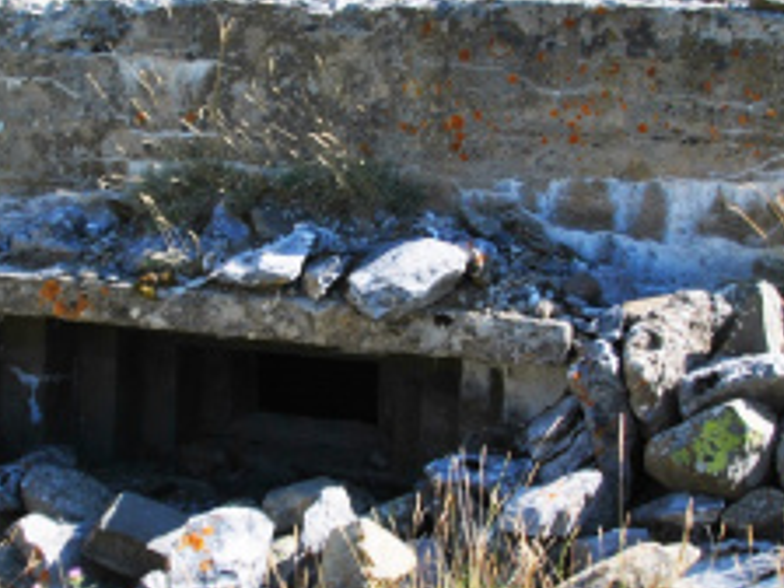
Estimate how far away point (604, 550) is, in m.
3.550
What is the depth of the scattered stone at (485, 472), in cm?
421.1
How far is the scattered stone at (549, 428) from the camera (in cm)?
428.9
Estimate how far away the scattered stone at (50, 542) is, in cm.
420.3
